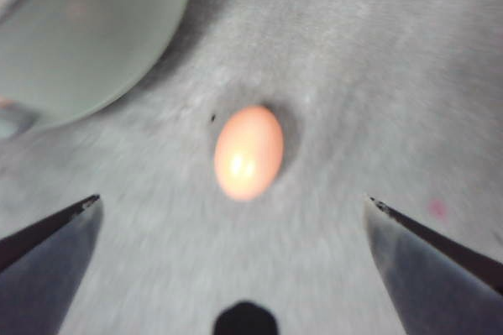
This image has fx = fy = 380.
How far forward along the gripper's axis does the egg @ (248, 152) sit relative to the gripper's fingertips? Roughly is fine. Don't use digits.
Answer: One hundred six millimetres.
Are the gripper fingertips closer than 100 millimetres to the pot @ (92, 33)? Answer yes or no.
Answer: No.
gripper axis vs the egg @ (248, 152): inside 10 millimetres? Answer yes or no.
Answer: No.
